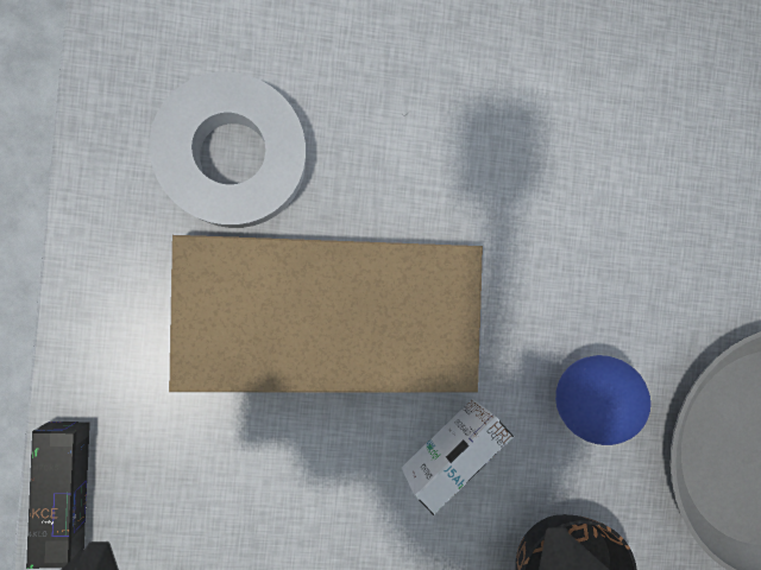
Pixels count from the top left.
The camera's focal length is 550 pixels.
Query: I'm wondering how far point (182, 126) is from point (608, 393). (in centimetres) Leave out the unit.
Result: 22.3
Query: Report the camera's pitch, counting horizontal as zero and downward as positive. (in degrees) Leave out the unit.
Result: 82
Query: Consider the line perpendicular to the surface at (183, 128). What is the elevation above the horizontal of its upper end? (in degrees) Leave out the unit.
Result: 90
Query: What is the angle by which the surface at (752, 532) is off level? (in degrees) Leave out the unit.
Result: 0
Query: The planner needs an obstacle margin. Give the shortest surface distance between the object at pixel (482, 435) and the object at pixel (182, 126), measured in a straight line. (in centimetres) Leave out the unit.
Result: 13.4
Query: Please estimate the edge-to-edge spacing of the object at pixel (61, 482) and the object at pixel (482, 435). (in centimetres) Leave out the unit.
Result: 14.8
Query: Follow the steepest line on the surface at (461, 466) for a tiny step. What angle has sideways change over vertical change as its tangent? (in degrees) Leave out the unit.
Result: 90
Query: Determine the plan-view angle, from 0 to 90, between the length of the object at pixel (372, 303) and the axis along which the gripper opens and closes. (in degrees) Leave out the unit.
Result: 3
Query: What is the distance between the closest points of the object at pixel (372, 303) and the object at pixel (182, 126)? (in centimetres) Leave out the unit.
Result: 0.5
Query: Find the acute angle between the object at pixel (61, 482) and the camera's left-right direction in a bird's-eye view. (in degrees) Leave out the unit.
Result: 87
